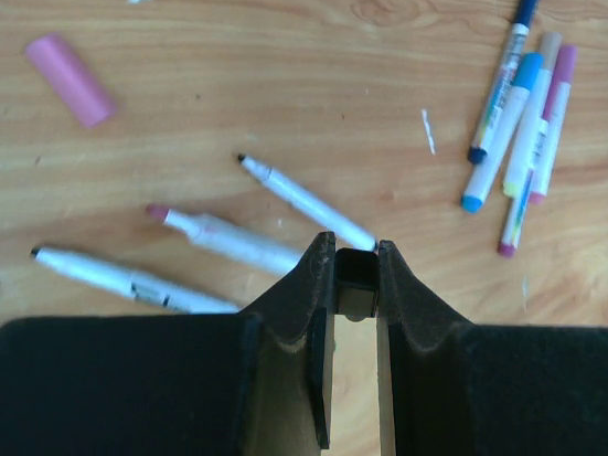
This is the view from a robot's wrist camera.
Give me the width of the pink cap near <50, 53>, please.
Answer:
0.5 inches
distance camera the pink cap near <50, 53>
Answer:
5.5 inches
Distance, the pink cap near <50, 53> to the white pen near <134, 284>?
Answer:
3.3 inches
